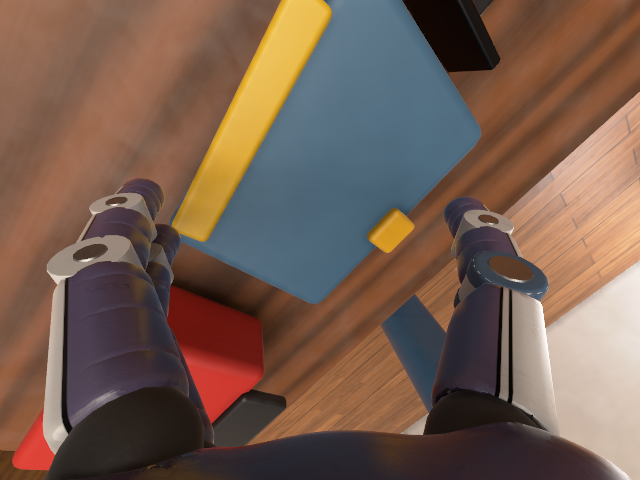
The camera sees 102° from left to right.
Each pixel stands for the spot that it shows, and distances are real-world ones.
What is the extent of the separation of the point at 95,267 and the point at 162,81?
6.36 inches

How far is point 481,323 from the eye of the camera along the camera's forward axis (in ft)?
0.21

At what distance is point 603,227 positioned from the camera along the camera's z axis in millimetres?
1713

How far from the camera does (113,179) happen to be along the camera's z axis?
19.1 centimetres

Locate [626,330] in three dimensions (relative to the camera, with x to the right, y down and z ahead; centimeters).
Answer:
(224.7, 66.4, 190.5)

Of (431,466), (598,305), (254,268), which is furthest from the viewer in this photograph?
(598,305)

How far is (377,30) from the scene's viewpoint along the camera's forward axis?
12.7 cm

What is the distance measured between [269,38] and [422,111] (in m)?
0.09

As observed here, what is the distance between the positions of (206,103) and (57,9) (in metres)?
0.08

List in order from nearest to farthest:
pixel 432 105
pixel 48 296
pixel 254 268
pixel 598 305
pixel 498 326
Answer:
1. pixel 498 326
2. pixel 432 105
3. pixel 254 268
4. pixel 48 296
5. pixel 598 305

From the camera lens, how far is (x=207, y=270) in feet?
0.81

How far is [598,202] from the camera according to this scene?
5.169 feet

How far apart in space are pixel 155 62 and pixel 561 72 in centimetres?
32.4

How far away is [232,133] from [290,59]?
0.04 meters

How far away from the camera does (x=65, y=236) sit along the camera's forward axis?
203 millimetres

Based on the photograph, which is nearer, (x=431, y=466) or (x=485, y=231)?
(x=431, y=466)

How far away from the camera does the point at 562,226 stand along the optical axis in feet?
5.29

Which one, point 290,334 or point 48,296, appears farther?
point 290,334

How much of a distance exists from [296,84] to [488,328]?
0.432 feet

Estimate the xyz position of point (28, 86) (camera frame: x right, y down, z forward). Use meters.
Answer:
(-0.175, -0.092, 0.156)

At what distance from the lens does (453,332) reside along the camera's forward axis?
0.07 meters

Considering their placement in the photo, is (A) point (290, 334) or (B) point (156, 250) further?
(A) point (290, 334)

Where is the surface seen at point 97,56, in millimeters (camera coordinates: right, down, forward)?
(-134, -110, 156)
